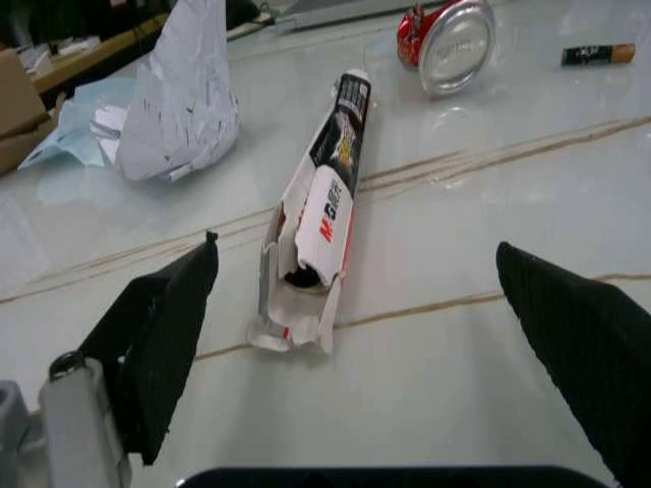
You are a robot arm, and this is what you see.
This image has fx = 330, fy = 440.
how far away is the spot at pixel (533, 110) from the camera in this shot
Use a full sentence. The range from the camera to the spot at pixel (533, 110) is 21.1 cm.
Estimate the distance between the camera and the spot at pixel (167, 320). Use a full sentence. The camera sees the spot at pixel (167, 320) at a depth of 8.3 cm.
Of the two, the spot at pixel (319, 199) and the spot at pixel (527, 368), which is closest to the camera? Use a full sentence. Of the spot at pixel (319, 199) and the spot at pixel (527, 368), the shallower in depth is the spot at pixel (527, 368).
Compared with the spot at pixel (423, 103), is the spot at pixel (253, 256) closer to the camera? Yep
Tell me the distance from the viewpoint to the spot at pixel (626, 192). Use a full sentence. The photo places the spot at pixel (626, 192) at a depth of 14.8 cm.
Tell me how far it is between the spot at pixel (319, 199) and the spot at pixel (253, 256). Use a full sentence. The Euclidean distance from the spot at pixel (319, 199) to the spot at pixel (253, 256) measures 4.7 cm.
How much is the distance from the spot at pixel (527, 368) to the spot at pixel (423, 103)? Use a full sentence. The distance from the spot at pixel (527, 368) to the spot at pixel (423, 103) is 18.0 cm.
